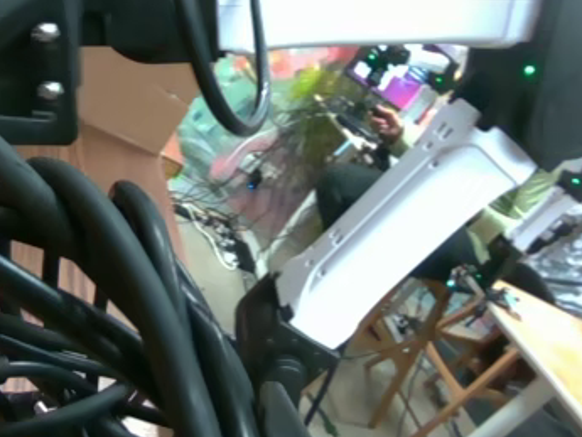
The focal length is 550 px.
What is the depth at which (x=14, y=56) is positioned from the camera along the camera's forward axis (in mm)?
185

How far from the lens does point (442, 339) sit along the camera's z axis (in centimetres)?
258.2

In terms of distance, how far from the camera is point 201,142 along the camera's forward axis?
262.8 centimetres

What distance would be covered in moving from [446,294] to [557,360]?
1.590ft

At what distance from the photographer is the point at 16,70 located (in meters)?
0.19

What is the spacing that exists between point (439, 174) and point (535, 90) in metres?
0.07

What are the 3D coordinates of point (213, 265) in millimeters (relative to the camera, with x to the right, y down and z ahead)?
(-357, 214, 2471)

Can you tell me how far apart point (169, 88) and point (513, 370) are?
203.0cm

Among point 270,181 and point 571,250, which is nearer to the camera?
point 571,250

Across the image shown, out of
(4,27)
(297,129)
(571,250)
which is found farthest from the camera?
(297,129)

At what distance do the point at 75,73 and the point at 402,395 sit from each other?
2588 millimetres

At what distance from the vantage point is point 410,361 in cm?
234.0

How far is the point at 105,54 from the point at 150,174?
0.623ft

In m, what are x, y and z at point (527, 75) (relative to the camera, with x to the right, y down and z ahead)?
(0.134, -0.082, 0.322)

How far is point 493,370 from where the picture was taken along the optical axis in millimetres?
2319

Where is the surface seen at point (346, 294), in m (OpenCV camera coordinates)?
(0.039, 0.055, 0.401)

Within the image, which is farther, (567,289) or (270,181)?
(270,181)

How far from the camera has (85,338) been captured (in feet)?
0.31

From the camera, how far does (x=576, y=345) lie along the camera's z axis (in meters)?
1.81

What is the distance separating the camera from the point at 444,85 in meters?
2.20

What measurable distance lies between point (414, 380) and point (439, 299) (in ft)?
2.94

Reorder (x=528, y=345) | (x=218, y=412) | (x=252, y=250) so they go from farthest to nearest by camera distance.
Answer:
(x=252, y=250) → (x=528, y=345) → (x=218, y=412)
